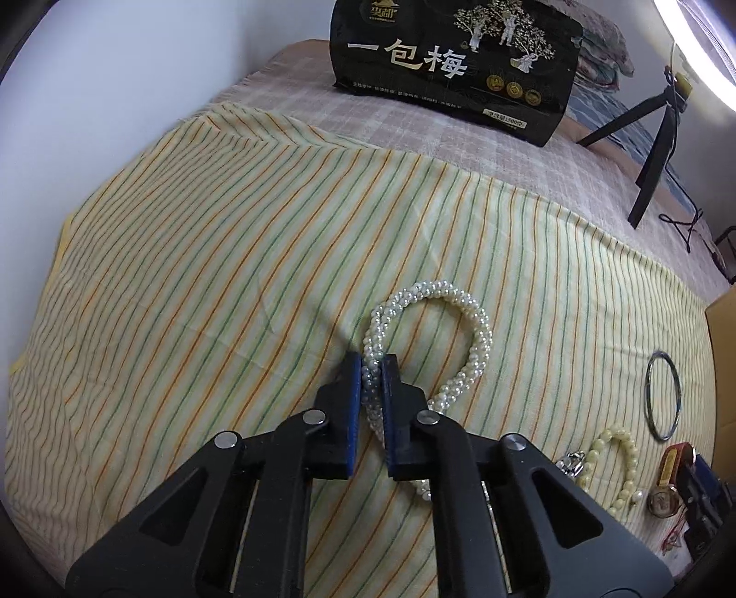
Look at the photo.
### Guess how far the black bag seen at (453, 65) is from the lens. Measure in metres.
Estimated at 0.188m.

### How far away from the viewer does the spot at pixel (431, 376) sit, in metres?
I'd estimate 0.116m.

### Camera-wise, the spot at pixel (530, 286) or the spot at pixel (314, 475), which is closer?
The spot at pixel (314, 475), by the look of it.

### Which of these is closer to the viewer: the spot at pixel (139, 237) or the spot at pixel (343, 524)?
The spot at pixel (343, 524) is in front.

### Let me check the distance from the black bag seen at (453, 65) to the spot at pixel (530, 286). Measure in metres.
Estimated: 0.208m.

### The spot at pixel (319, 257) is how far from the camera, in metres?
I'd say 0.137m.

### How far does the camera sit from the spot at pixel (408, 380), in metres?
The spot at pixel (408, 380) sits about 0.114m away.

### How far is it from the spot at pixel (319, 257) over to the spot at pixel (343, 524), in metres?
About 0.123m apart.

